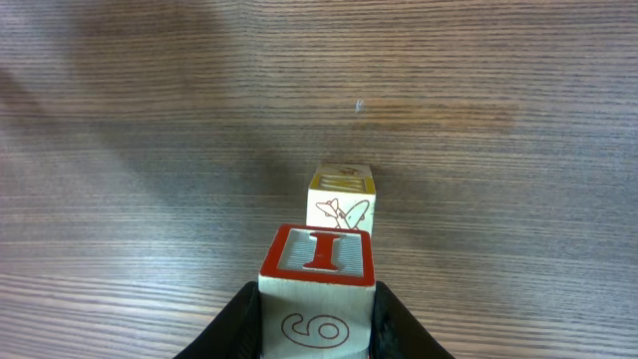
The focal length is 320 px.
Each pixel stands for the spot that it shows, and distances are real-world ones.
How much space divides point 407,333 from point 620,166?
0.652 feet

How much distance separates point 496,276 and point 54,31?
316 mm

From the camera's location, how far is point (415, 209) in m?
0.20

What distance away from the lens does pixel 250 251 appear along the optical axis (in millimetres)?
221

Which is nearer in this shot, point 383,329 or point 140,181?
point 383,329

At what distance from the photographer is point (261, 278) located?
0.08 meters

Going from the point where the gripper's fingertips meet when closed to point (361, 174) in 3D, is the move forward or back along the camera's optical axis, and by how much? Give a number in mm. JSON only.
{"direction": "forward", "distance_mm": 79}

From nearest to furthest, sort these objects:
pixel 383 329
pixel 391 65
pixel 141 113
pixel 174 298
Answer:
pixel 383 329 < pixel 391 65 < pixel 141 113 < pixel 174 298

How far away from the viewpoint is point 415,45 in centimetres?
17.6

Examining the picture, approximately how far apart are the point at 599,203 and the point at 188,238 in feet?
0.85

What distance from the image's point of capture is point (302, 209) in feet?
0.69

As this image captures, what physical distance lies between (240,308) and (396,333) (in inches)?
1.37

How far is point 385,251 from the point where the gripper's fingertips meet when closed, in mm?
125

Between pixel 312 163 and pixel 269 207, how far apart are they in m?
0.04

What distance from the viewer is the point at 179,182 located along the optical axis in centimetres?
21.3

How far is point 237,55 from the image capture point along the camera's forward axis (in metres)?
0.19

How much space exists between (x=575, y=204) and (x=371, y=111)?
134 mm

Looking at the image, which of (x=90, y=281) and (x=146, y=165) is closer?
(x=146, y=165)

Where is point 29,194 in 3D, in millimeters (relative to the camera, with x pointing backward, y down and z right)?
(-227, 12, -203)

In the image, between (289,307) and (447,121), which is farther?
(447,121)

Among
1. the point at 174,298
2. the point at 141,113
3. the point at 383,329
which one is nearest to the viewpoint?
the point at 383,329

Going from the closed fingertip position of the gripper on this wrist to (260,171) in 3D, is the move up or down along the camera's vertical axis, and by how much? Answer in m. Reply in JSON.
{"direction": "up", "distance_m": 0.040}

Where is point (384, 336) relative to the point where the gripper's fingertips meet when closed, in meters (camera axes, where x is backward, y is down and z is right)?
(0.021, 0.001, 0.016)

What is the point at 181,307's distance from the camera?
24.0 centimetres

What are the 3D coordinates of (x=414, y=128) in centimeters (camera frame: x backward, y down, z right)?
(-18.8, -2.9, 5.7)

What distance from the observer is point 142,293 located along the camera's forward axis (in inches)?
9.45

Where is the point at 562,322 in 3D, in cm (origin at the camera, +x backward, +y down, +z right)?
(-21.1, 9.5, 16.3)
